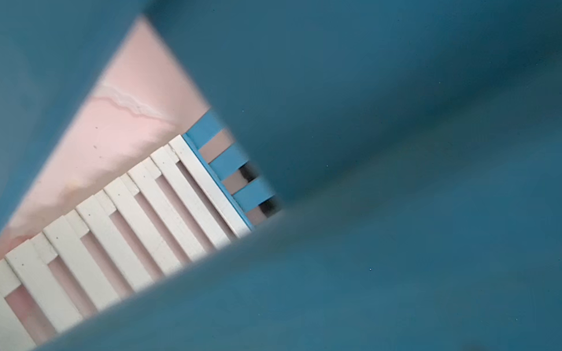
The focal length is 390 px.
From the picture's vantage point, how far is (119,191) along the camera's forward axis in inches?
11.94

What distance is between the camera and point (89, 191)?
300 mm

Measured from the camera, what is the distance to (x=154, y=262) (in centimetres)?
30.3

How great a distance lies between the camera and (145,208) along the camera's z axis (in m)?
0.319

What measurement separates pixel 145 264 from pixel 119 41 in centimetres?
28.2

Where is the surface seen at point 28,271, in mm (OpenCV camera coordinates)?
(-163, 60, 222)

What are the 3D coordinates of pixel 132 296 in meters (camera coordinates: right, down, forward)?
(-0.025, 0.019, 0.062)

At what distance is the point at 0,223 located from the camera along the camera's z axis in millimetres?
60

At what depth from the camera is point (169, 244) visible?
322 mm

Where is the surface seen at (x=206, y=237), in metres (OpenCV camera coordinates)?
(-0.070, 0.054, 0.355)

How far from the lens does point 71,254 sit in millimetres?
250

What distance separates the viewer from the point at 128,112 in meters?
0.371

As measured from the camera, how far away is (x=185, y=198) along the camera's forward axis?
355 millimetres

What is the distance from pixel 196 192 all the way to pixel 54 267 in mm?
158
